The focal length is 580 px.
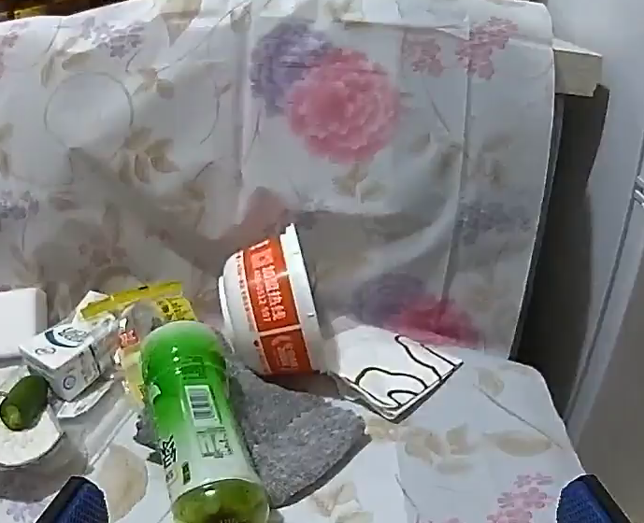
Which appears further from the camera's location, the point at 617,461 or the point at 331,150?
the point at 617,461

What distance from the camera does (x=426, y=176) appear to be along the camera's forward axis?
548 mm

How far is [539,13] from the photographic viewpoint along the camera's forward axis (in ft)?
1.669

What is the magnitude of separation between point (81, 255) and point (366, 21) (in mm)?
378

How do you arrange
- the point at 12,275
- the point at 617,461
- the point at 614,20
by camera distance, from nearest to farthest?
the point at 614,20
the point at 12,275
the point at 617,461

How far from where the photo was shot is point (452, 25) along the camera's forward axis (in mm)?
506

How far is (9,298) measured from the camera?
1.832ft

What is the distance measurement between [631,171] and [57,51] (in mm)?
583

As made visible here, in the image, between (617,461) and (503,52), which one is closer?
(503,52)

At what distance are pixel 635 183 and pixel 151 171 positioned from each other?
478mm

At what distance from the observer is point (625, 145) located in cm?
51.7

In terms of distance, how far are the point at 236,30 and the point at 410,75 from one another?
0.549ft

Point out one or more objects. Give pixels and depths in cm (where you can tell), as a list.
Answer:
- floral cloth [175,138]: 54.1 cm
- grey cloth [306,437]
- green plastic bottle [203,428]
- small milk carton [72,358]

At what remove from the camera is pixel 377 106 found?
1.733ft

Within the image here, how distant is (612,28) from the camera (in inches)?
20.15

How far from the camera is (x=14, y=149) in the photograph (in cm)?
54.3

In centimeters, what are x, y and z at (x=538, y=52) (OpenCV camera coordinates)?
(20.8, -20.7, 50.9)

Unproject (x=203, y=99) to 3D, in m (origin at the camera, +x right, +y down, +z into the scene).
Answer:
(-0.113, -0.157, 0.531)
